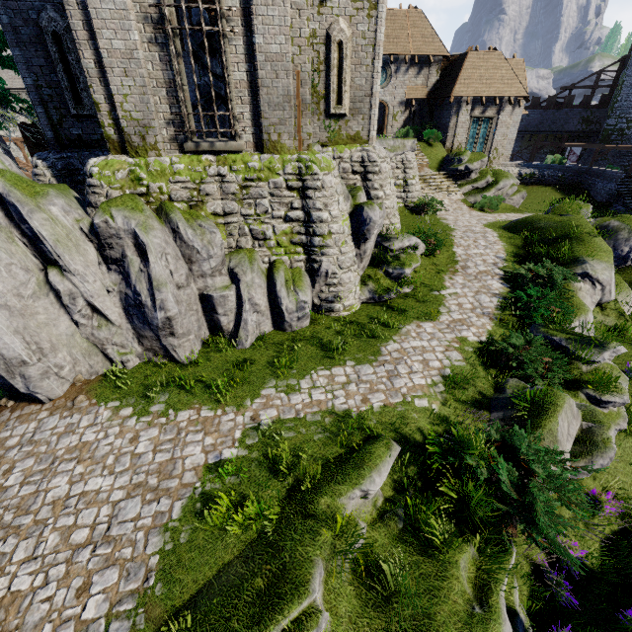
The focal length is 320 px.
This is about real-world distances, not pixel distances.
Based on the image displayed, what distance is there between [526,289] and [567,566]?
339 inches

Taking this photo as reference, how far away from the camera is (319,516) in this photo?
5383 mm

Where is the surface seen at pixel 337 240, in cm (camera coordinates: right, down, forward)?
(70, -249, 1042)

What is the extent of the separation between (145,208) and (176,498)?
7.21 m

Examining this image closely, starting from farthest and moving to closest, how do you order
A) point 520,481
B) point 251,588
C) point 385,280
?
point 385,280, point 520,481, point 251,588

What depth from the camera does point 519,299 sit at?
11758 millimetres

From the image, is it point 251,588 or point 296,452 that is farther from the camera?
point 296,452

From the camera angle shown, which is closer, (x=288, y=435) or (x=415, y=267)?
(x=288, y=435)

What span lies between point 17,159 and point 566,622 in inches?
2327

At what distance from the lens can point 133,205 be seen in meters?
8.51

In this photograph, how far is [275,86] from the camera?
8.90 meters

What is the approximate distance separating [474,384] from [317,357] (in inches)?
174

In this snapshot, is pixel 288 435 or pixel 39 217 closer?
pixel 288 435

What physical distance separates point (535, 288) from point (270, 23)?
12086mm

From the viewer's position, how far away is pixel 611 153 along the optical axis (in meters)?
41.2

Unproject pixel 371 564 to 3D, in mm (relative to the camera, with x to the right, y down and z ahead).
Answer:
(906, 4034, 5133)

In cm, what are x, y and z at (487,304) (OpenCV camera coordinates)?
(639, -42, 1179)

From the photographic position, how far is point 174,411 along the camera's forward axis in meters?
7.84

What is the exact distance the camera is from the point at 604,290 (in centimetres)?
1255

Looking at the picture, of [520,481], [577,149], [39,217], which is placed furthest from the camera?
[577,149]

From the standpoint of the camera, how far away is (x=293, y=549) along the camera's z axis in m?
4.98

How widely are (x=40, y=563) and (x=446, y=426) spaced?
327 inches

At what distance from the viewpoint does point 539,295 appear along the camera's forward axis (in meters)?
11.6
